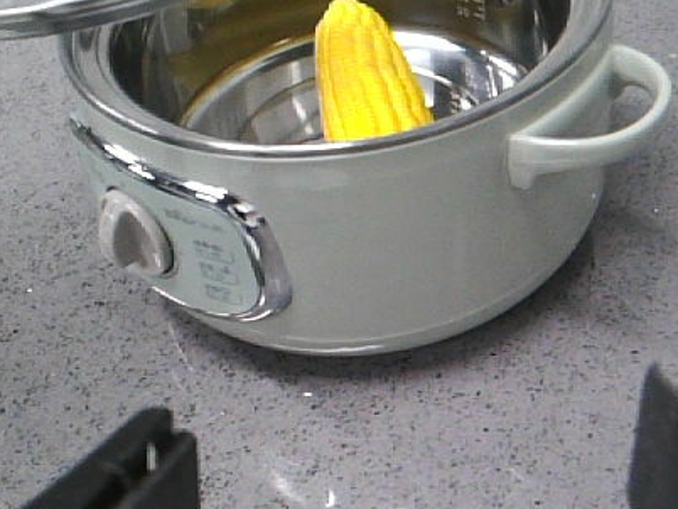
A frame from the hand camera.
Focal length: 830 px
If a divider were set up midway between the knob and the bright yellow corn cob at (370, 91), which compartment would the knob end up in, from the camera's view: right or left? left
Scanning the image from left to right, would you reach the knob before or after the gripper? before
